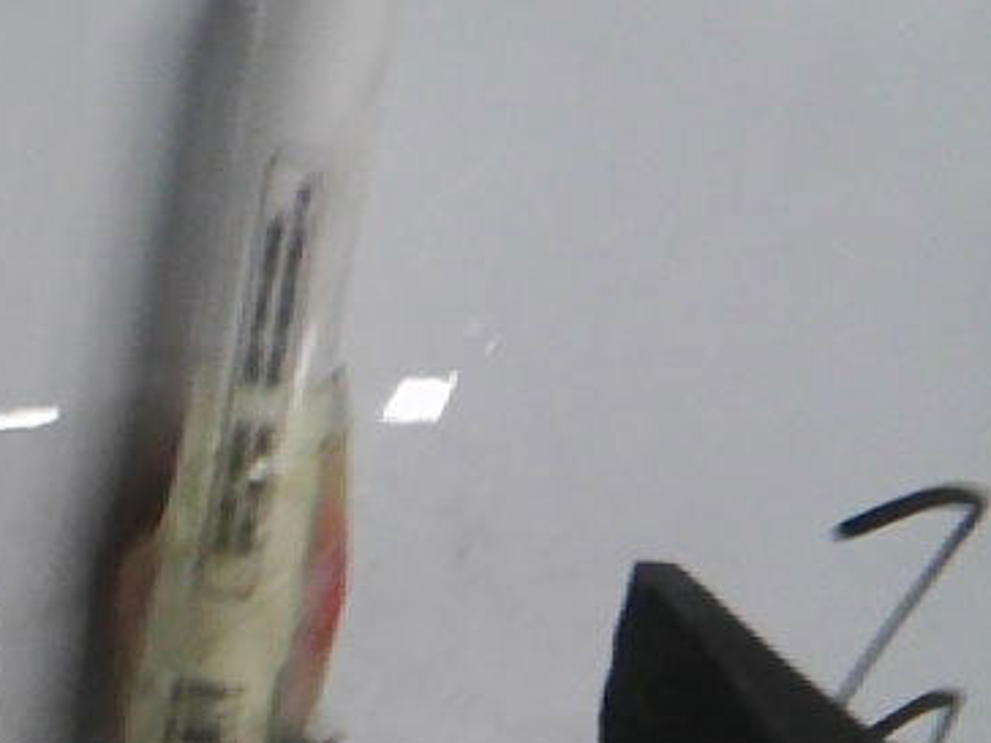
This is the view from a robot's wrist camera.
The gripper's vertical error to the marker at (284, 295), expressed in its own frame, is 22 millimetres up.
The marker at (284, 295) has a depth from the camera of 135 millimetres.
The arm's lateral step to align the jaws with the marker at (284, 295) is 2 millimetres left.
